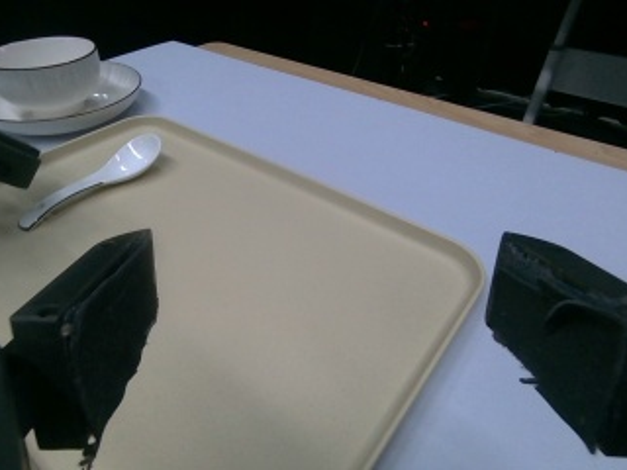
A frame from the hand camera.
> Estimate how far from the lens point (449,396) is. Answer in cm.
approx. 23.0 centimetres
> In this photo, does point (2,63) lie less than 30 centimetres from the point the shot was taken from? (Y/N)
N
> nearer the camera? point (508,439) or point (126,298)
point (126,298)
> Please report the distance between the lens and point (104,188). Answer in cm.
approx. 35.6 centimetres
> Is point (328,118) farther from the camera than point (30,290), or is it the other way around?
point (328,118)
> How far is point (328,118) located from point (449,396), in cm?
approx. 33.8 centimetres
